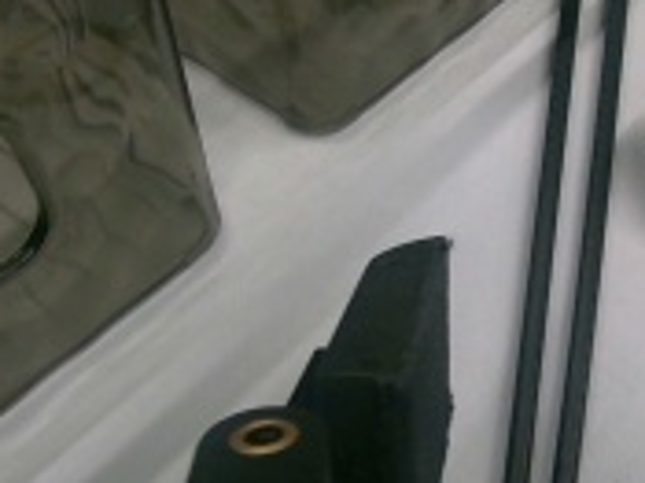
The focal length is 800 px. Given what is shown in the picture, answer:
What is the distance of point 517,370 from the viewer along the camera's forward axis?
0.523 ft

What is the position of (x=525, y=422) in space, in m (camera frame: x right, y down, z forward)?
(0.039, 0.035, 0.151)

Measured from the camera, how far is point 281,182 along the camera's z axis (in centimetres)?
19.7

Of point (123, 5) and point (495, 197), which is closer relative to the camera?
point (123, 5)

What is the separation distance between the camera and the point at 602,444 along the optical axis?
0.15 m

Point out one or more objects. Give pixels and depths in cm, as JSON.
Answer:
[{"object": "black chopsticks", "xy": [584, 274], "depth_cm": 17.1}]

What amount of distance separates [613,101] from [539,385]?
8.7 centimetres

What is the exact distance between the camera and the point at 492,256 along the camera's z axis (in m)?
0.18

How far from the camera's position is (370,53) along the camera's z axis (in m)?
0.19

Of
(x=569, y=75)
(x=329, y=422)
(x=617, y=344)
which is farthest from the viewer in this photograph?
(x=569, y=75)

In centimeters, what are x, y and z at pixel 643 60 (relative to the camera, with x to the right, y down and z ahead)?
(9.1, -5.2, 21.6)

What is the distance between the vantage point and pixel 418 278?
9.3 cm

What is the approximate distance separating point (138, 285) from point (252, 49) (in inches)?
2.44

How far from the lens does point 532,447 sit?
149 millimetres

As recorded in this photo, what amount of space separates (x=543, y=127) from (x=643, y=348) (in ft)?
0.22

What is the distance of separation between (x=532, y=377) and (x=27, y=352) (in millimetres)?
94

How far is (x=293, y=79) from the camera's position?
7.56 inches

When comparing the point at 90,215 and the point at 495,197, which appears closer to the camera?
the point at 90,215
